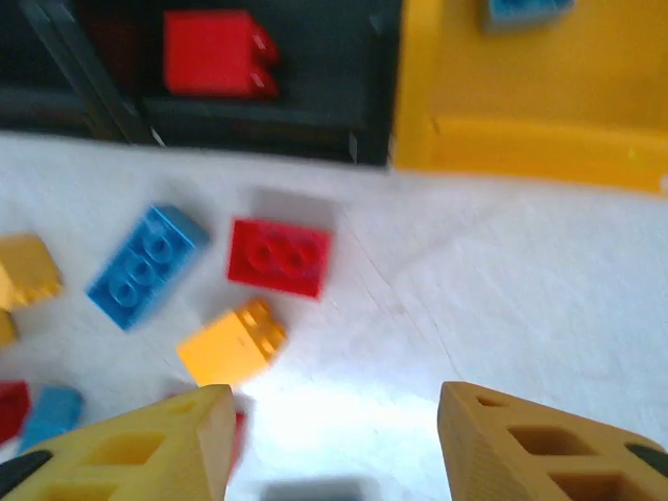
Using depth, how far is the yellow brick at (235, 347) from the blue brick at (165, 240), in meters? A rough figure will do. 0.06 meters
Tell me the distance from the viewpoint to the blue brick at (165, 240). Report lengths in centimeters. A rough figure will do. 20 centimeters
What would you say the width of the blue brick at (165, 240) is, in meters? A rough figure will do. 0.03 meters
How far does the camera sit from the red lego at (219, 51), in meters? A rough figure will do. 0.18 meters
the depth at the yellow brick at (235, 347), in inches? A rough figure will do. 8 inches
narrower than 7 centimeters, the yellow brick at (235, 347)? yes
